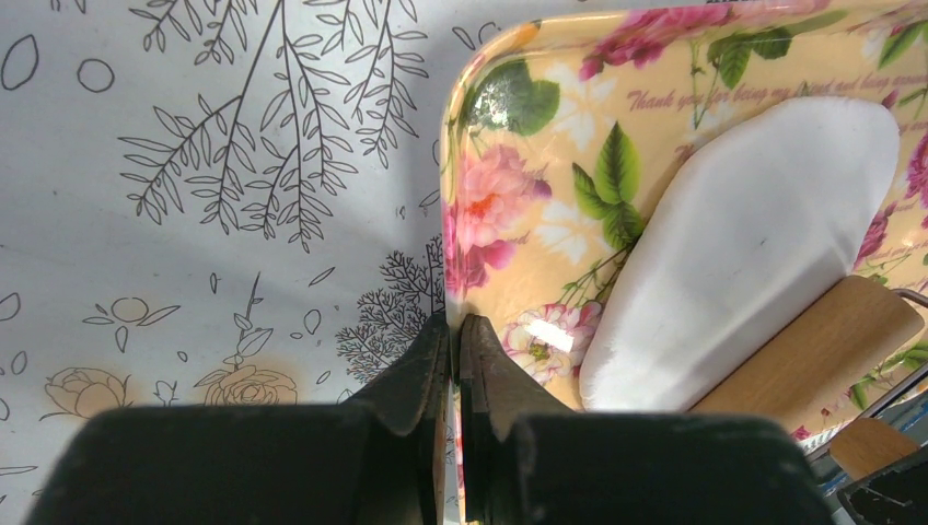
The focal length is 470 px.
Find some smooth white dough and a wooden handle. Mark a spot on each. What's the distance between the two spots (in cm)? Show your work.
Smooth white dough: pixel (768, 205), depth ≈ 15.8 cm
Wooden handle: pixel (858, 323), depth ≈ 18.0 cm
Gap across the image ≈ 6.5 cm
Depth gap = 18.0 - 15.8 = 2.2 cm
Straight-line distance = √(gap across the image² + depth gap²) = √(6.5² + 2.2²) = 6.9 cm
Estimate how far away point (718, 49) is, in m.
0.128
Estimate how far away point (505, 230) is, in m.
0.136
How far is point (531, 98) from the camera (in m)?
0.119
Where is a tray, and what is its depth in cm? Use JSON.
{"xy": [626, 84], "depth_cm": 12.5}
